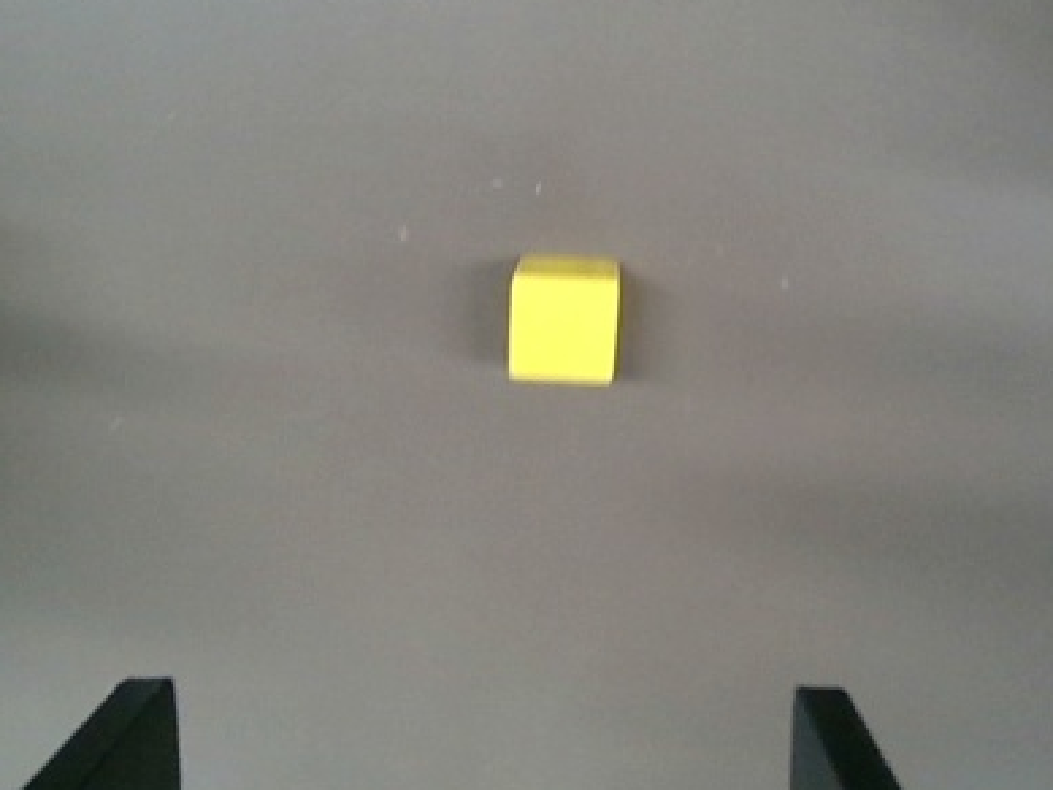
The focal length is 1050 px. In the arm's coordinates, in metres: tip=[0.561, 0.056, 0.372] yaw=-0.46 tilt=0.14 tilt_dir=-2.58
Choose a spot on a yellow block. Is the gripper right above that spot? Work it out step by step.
Yellow block: at (561, 293)
Going straight down, the gripper lands at: (583, 298)
Error right in the image ≈ -0.010 m
Error up in the image ≈ 0.003 m
Image right, in the arm's axes = (cos(yaw), sin(yaw)) = (cos(-0.46), sin(-0.46)) = (0.896, -0.444)
Image up, in the arm's axes = (-sin(yaw), cos(yaw)) = (0.444, 0.896)
Move = error right · image right + error up · image up = -0.010 · (0.896, -0.444) + 0.003 · (0.444, 0.896) = (-0.008, 0.007) m
New position = tip + move = (0.561, 0.056) + (-0.008, 0.007) = (0.553, 0.063) m
Length of the move = √((-0.008)² + 0.007²) = 0.011 m
Lined up (within 0.02 m)? 0.011 < 0.02, so yes
